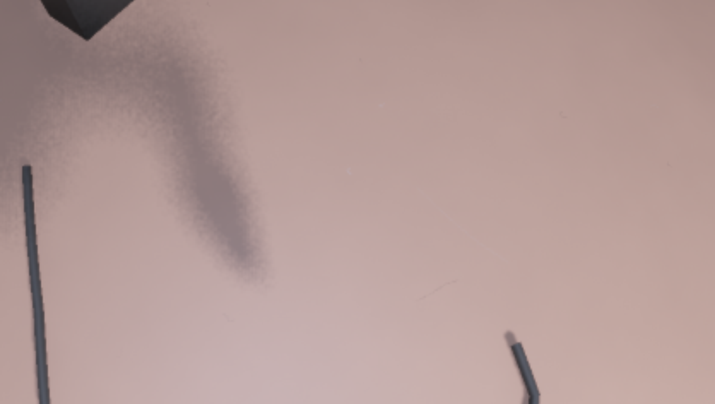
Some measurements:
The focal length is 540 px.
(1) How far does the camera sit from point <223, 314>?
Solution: Around 17.8 cm.
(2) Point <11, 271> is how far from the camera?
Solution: Around 17.3 cm.
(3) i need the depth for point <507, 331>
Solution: Around 18.9 cm.
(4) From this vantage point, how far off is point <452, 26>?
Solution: Around 23.7 cm.
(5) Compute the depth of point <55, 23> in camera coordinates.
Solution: Around 21.8 cm.
